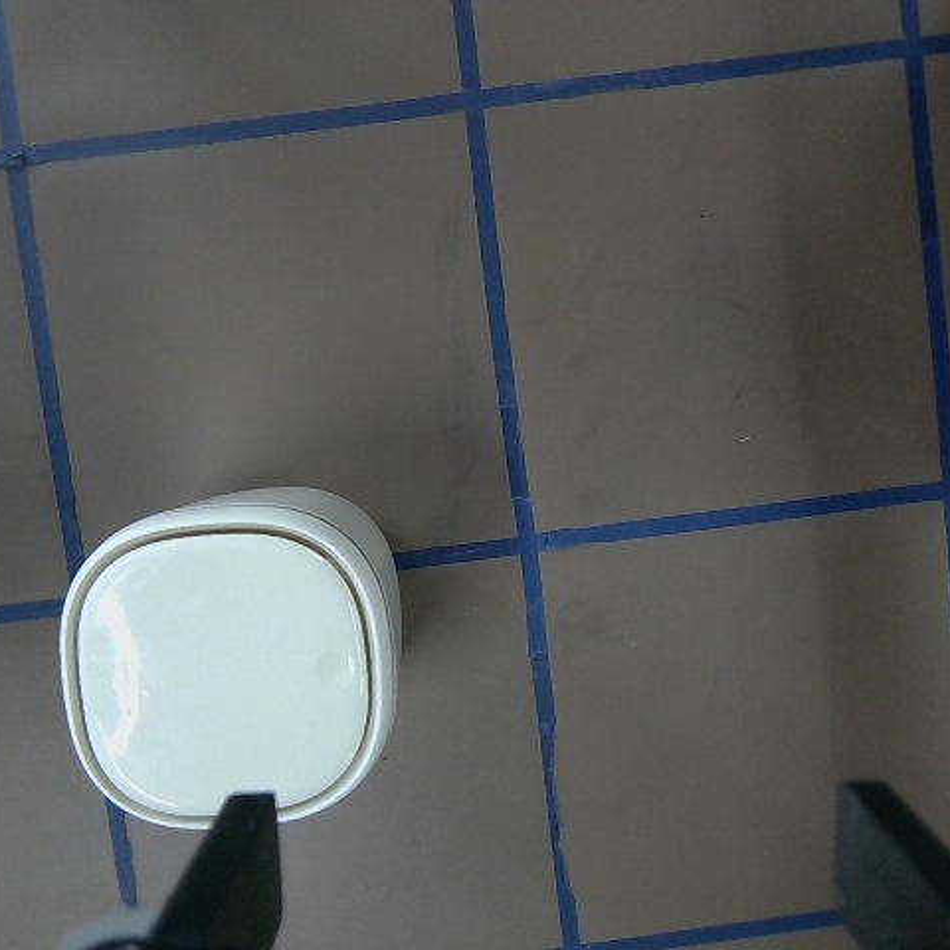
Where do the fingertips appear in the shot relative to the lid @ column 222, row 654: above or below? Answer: below
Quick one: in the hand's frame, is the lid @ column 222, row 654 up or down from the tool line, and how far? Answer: 32 millimeters down
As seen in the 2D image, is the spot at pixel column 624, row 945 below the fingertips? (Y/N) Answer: Y
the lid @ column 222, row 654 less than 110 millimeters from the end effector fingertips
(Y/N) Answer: N
